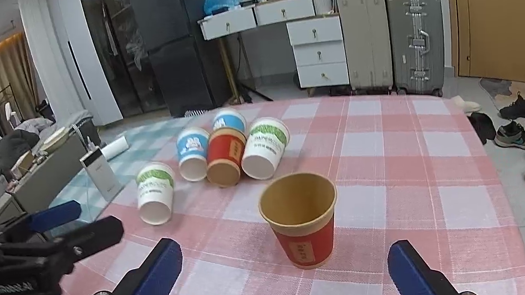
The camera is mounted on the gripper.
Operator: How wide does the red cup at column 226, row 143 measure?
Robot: About 0.06 m.
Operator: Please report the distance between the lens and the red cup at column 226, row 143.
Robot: It's 0.44 m away.
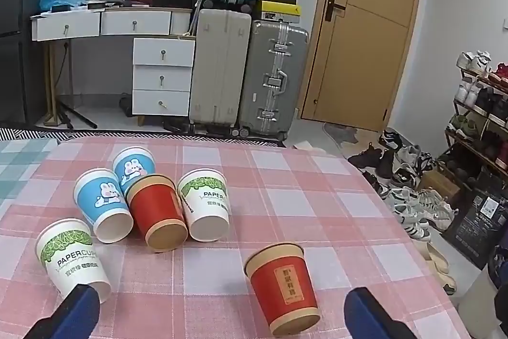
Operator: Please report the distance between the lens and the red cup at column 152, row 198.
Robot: It's 0.42 m away.
